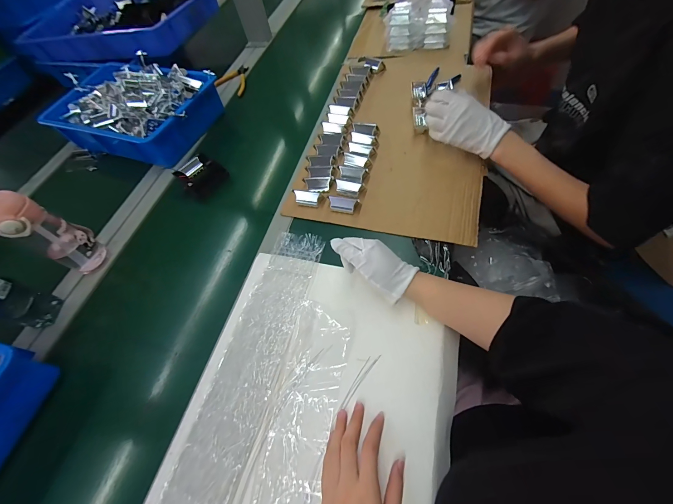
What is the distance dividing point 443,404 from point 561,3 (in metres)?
1.639

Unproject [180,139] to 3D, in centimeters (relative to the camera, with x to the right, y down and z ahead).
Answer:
(-39.2, -28.2, 71.4)

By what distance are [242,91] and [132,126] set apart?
330 mm

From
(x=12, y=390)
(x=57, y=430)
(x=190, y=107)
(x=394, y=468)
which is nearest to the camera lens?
(x=394, y=468)

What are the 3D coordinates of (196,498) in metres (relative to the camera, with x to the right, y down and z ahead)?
(-0.175, 0.309, 0.355)

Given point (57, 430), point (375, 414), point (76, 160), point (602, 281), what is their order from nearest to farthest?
point (375, 414)
point (57, 430)
point (602, 281)
point (76, 160)

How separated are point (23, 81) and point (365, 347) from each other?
190.9 centimetres

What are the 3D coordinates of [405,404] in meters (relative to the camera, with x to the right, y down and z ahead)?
(0.094, 0.207, 0.386)

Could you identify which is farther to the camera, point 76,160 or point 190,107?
point 76,160

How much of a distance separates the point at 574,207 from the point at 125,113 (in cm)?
100.3

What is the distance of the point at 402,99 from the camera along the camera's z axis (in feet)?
2.280

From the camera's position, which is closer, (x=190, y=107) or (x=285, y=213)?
(x=285, y=213)

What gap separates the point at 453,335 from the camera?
423 mm

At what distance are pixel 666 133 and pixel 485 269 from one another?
0.426m

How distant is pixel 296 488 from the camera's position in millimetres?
360

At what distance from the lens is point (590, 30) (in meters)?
0.574

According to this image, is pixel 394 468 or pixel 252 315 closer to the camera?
pixel 394 468

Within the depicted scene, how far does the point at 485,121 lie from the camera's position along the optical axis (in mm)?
512

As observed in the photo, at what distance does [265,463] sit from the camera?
374mm

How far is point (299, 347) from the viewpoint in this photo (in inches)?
17.16

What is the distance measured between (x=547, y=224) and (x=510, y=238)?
0.252 ft

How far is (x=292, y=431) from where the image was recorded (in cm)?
38.9

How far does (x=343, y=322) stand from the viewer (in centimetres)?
44.9
